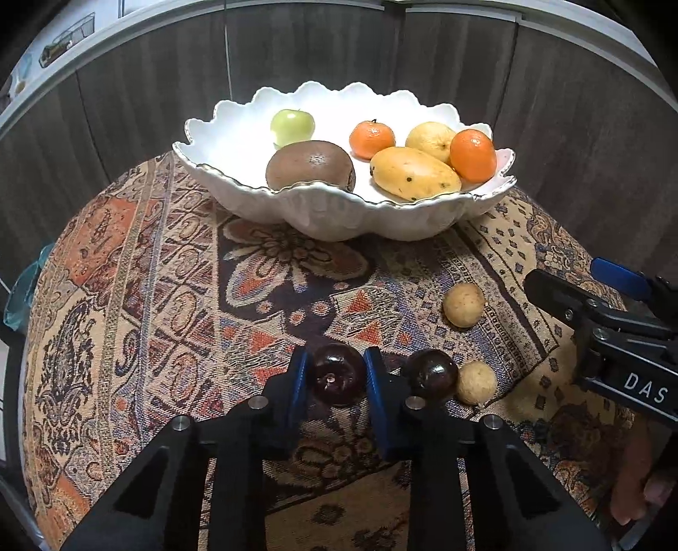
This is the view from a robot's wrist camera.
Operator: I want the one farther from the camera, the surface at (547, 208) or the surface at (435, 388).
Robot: surface at (547, 208)
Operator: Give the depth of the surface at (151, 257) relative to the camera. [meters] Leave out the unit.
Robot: 0.161
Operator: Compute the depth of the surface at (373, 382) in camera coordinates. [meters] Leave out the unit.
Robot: 0.090
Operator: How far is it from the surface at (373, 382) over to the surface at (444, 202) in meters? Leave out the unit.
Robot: 0.083
